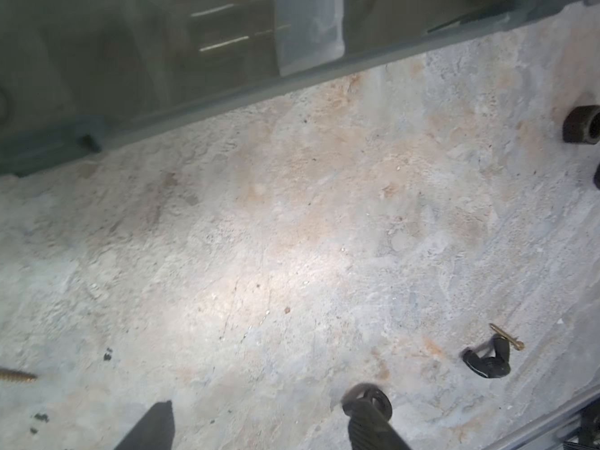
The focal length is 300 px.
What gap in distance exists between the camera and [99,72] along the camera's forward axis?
0.380 feet

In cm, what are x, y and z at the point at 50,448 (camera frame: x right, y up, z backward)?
(-13.7, -11.4, -14.3)

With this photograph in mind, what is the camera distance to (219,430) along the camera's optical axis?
181 millimetres

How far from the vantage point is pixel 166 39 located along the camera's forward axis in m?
0.12

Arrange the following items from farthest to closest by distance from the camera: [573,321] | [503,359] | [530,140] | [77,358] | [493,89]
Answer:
[573,321] → [503,359] → [530,140] → [493,89] → [77,358]

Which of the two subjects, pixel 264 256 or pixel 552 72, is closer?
pixel 264 256

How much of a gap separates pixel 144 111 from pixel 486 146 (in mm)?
194

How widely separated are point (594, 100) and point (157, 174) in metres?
0.27

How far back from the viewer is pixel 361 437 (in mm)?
84

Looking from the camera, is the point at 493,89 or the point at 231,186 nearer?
the point at 231,186

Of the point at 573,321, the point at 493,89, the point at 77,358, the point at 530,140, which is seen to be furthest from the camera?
the point at 573,321

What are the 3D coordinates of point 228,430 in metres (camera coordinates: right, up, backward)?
(-0.046, -0.124, -0.184)

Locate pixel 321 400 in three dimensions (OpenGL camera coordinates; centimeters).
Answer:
(1.4, -11.4, -20.6)

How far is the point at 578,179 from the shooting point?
23.9cm

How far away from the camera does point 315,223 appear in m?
0.17

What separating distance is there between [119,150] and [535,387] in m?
0.38

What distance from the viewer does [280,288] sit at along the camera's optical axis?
0.17 m

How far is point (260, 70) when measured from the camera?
0.14 meters

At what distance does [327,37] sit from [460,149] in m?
0.13

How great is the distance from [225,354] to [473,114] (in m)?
0.19

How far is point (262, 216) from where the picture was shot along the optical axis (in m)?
0.16

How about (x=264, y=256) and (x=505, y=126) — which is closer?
(x=264, y=256)

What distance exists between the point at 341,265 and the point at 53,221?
5.89 inches
